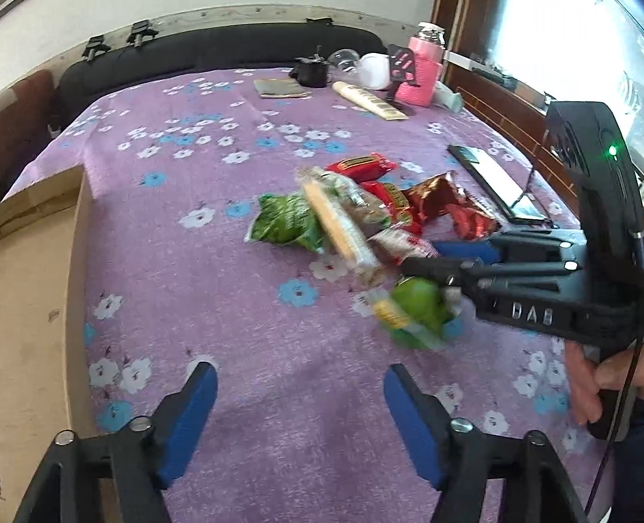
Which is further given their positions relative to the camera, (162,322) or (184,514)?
(162,322)

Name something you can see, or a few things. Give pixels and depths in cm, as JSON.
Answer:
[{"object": "cardboard box", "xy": [77, 272], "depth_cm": 13.4}, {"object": "flowered purple cloth", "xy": [212, 179], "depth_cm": 24.1}]

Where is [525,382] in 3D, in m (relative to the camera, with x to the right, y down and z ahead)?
(0.145, 0.078, 0.149)

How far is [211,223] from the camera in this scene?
0.670 feet

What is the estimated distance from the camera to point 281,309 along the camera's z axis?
0.165 m

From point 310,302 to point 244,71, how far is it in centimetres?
60.0

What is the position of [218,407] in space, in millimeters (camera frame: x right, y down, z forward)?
(-51, 72, 121)

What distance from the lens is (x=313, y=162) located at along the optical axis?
0.277 metres

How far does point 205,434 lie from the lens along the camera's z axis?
0.110 meters

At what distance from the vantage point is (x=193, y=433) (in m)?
0.074

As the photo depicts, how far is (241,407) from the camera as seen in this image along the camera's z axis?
0.123 m

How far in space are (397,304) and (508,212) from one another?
227 mm

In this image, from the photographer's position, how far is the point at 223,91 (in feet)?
1.403

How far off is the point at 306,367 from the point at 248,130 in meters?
0.284

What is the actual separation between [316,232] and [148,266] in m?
0.117

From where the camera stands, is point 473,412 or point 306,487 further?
point 473,412

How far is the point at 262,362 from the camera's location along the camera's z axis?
0.464 ft
